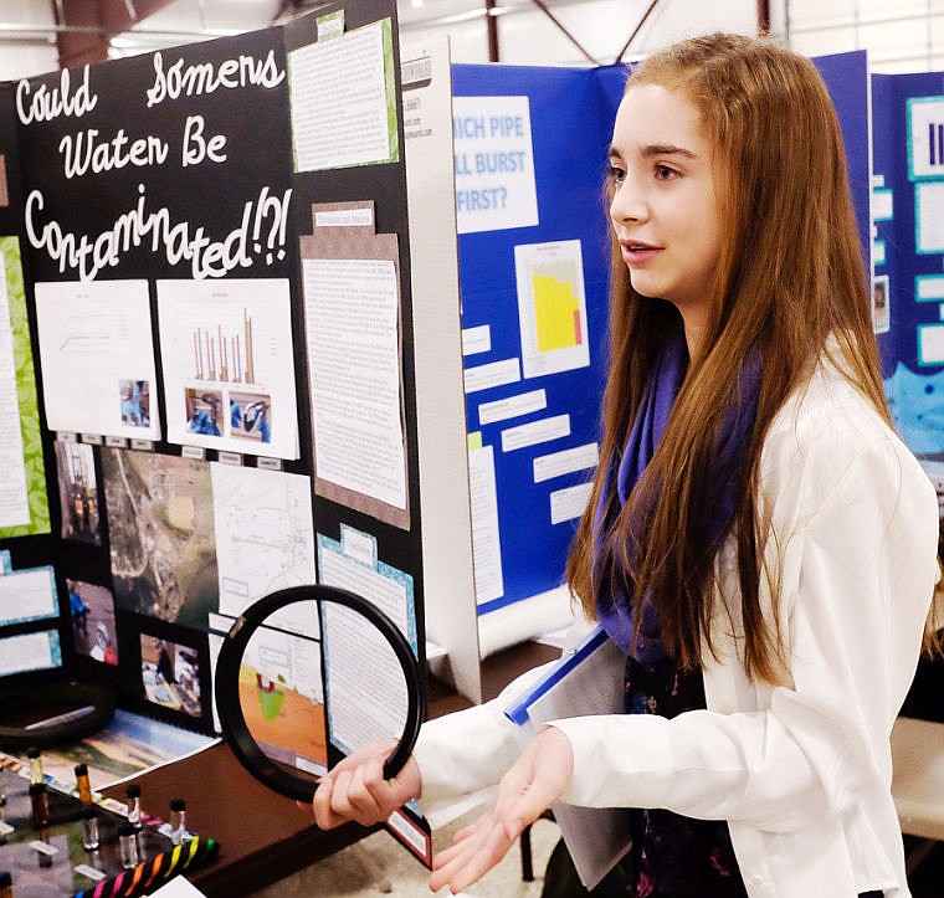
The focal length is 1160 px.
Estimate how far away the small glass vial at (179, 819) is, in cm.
186.4
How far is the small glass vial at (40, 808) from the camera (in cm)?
192.5
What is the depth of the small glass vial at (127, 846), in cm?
179.3
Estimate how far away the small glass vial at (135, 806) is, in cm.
185.8
